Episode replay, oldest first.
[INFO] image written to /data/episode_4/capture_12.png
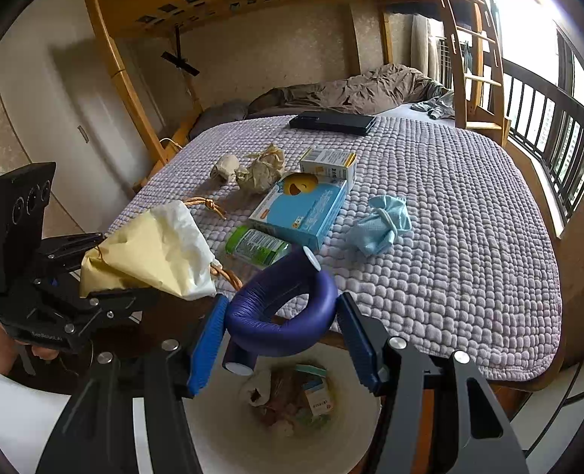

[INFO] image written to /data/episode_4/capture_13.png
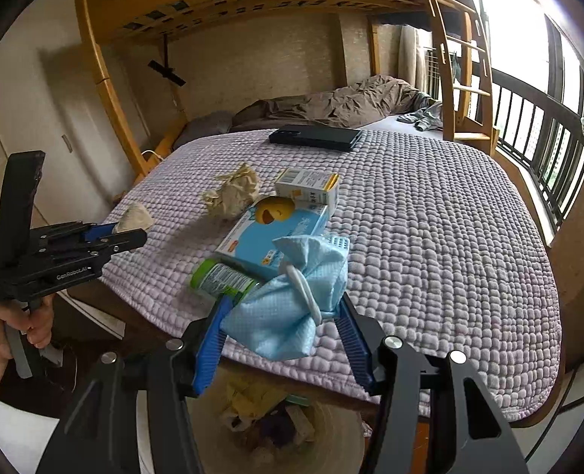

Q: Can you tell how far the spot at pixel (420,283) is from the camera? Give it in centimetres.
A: 18.2 cm
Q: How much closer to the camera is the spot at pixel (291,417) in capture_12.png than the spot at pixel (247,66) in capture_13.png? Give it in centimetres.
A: 143.8 cm
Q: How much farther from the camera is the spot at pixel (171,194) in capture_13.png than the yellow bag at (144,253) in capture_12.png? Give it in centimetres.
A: 18.8 cm
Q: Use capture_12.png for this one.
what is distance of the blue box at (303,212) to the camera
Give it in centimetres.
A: 20.9 cm
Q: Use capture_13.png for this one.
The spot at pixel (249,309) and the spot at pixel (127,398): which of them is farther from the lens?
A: the spot at pixel (249,309)
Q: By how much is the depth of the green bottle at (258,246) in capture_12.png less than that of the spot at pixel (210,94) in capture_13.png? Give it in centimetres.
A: 169.0 cm
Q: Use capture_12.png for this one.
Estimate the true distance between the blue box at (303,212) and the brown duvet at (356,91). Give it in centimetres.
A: 184.3 cm
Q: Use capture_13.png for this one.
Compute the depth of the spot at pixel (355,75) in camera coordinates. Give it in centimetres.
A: 193.0 cm
